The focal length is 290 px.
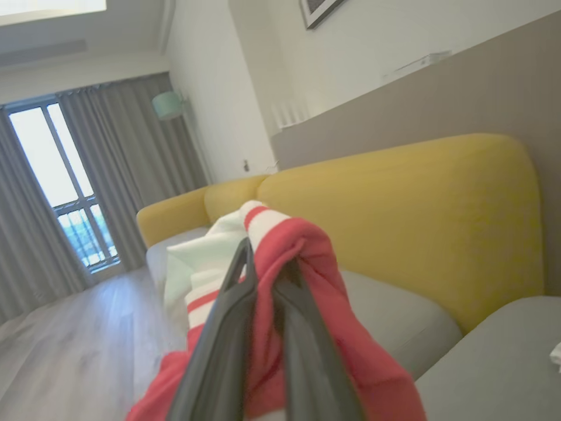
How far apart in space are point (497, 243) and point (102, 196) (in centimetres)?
345.8

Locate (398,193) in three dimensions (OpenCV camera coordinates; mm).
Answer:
(301, -42, 752)

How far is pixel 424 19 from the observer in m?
1.125

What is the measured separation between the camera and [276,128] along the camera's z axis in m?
1.849

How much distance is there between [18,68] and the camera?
2.634m

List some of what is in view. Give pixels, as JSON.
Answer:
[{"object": "garment", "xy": [308, 275]}]

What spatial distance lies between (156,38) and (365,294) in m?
3.493

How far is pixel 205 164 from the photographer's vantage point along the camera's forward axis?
3.350m

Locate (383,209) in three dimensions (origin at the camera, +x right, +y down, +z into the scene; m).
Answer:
(0.279, -0.003, 0.802)

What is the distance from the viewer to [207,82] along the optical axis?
242.6cm

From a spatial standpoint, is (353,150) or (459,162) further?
(353,150)

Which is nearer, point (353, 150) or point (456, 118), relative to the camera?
point (456, 118)

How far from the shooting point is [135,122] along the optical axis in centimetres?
320.4

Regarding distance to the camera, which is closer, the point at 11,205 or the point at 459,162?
the point at 459,162

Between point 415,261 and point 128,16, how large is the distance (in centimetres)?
314.1

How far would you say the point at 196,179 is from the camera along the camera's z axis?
354.3 cm

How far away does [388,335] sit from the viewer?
0.607 metres

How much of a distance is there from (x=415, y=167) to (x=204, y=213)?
218.0cm
